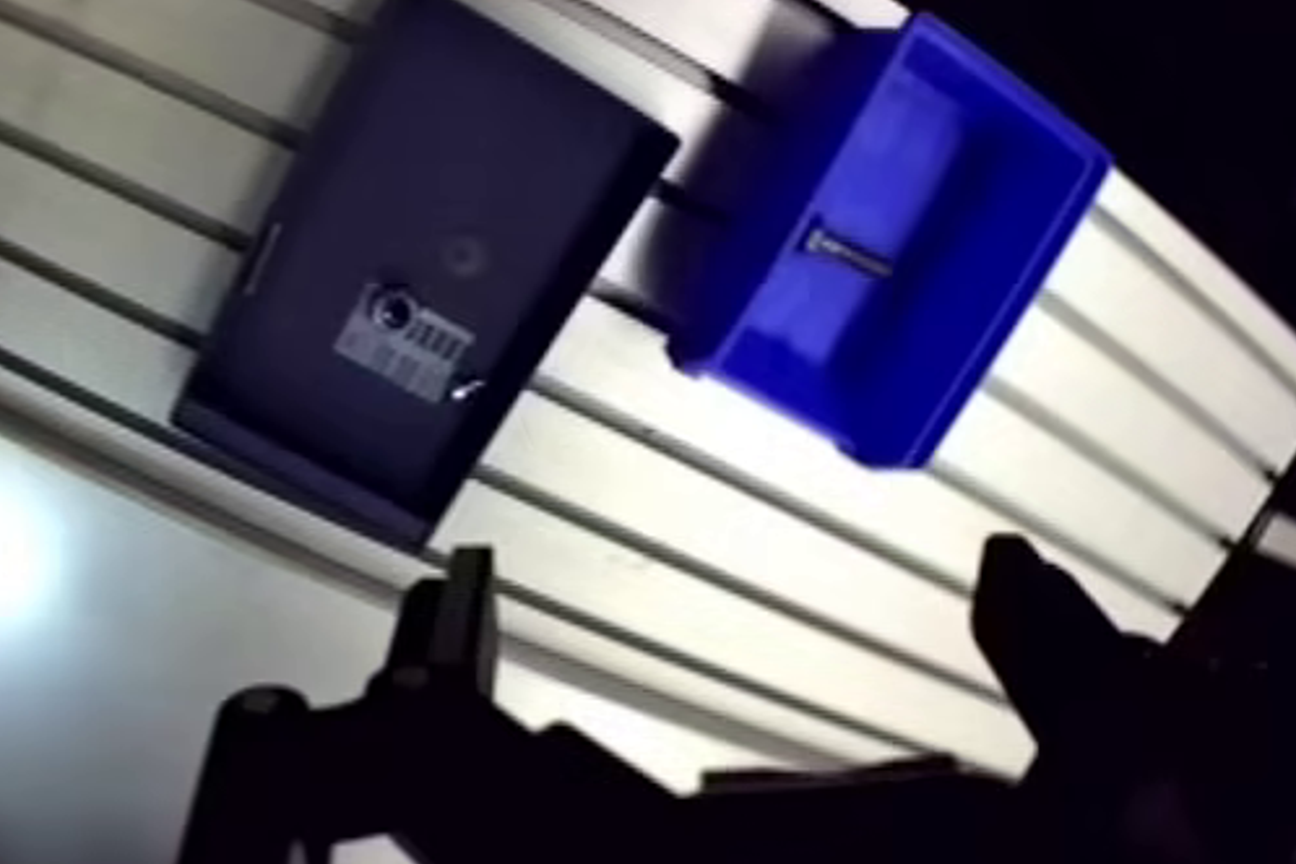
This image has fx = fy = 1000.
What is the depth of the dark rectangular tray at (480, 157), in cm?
41.2
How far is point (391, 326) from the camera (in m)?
0.409
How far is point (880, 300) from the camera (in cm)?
42.9
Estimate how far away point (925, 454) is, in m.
0.383
